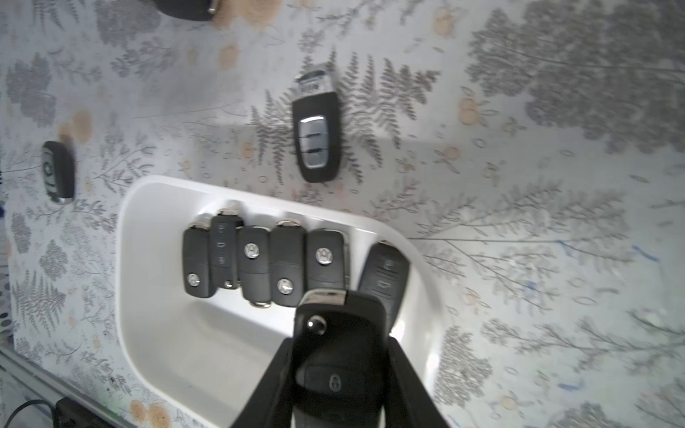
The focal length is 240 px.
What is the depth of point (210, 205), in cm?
23.9
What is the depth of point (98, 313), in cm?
32.4
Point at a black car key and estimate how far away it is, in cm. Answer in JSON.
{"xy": [386, 266], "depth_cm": 16.9}
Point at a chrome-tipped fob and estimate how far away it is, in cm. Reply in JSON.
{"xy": [198, 284], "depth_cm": 23.0}
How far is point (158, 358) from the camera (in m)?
0.211
